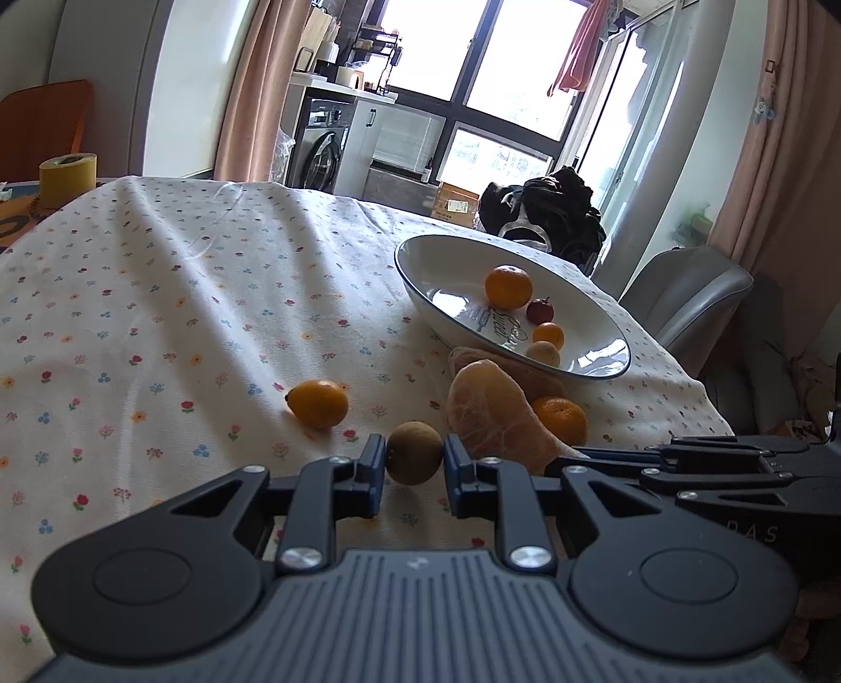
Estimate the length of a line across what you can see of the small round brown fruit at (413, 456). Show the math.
True span ≈ 2.7 cm
Edge pixels: (412, 486), (416, 421)
Span in pixels = sqrt((416 - 412)^2 + (486 - 421)^2) = 65 px
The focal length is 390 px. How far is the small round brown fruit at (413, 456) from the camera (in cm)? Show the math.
Depth = focal length * true span / span in pixels = 390 * 2.7 / 65 = 16.2 cm
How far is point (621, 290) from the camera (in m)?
1.29
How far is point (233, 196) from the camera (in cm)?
40.9
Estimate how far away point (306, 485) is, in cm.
8.5
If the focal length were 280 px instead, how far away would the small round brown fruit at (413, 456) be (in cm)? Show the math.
Depth = focal length * true span / span in pixels = 280 * 2.7 / 65 = 11.6 cm
